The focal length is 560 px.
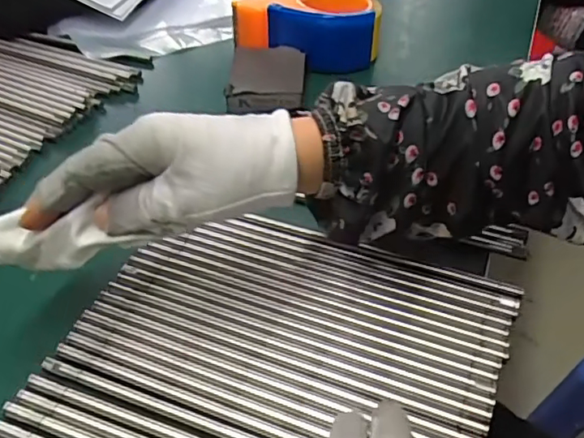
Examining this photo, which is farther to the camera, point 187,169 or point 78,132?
point 78,132

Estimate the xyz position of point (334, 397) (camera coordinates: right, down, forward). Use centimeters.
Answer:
(2.4, 9.9, 31.1)

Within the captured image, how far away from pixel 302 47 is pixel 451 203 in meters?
0.280

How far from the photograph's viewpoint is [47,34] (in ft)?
1.982

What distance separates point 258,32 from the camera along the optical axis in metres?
0.546

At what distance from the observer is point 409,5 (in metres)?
0.658

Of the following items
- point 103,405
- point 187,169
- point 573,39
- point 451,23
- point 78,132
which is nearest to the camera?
point 187,169

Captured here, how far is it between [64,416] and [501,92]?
0.961 ft

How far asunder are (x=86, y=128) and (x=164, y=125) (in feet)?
0.829

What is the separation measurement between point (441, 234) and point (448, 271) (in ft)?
0.135

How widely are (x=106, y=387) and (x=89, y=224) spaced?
0.318 feet

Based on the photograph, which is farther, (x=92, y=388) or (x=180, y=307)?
(x=180, y=307)

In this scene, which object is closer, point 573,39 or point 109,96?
point 109,96

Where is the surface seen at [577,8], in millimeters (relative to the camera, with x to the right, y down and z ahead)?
(640, -472, 1214)

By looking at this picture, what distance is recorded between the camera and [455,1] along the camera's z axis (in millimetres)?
761

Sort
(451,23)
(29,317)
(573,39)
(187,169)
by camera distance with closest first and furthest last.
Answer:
(187,169)
(29,317)
(451,23)
(573,39)

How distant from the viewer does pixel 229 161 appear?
0.913 ft

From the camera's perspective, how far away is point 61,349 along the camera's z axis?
0.340 metres

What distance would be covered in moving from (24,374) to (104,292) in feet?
0.210

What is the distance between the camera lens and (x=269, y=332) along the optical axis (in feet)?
1.128

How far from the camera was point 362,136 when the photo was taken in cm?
28.2

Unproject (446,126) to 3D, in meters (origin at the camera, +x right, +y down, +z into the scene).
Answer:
(0.082, -0.049, 0.292)

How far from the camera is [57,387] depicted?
1.062ft
